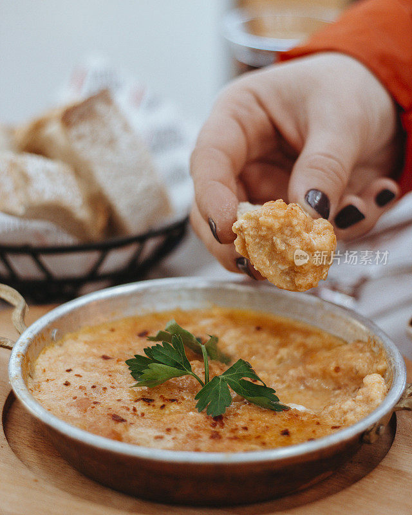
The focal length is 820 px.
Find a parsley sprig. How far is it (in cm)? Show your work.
Position in the image: (210, 389)
Edges: (143, 349), (288, 407)
Apparent size = √((288 − 143)² + (407 − 349)²) = 156 px
Real size ≈ 6.8 cm
Distance = focal length × real size ÷ apparent size = 820 × 6.8 ÷ 156 = 35.7 cm
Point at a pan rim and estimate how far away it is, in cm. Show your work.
Position in the image: (188, 454)
Edges: (8, 370), (398, 396)
Apparent size = √((398 − 8)² + (396 − 370)²) = 391 px
Real size ≈ 15.5 cm
Distance = focal length × real size ÷ apparent size = 820 × 15.5 ÷ 391 = 32.5 cm
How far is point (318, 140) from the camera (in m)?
0.421
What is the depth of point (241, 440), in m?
0.337
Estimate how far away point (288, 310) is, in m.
0.441
